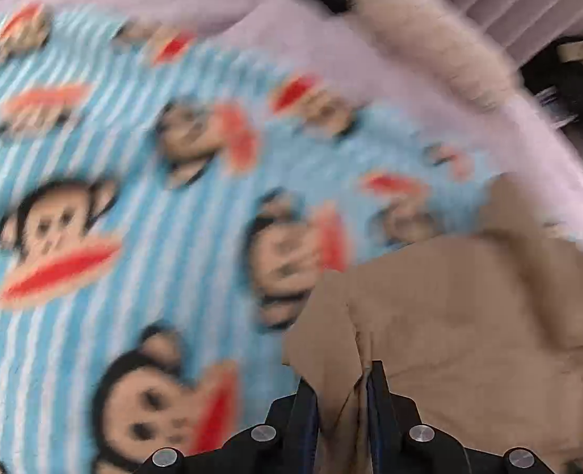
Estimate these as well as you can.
extra depth of the bed at (340, 49) over the monkey-print blanket at (104, 202):
21cm.
the spot at (322, 152) depth:
23cm.
distance to the spot at (521, 59) minus distance to the spot at (330, 231):
105cm.
distance camera to the tan puffer coat at (472, 317):
17cm.
closer one (the spot at (490, 422), the spot at (519, 255)):
The spot at (490, 422).
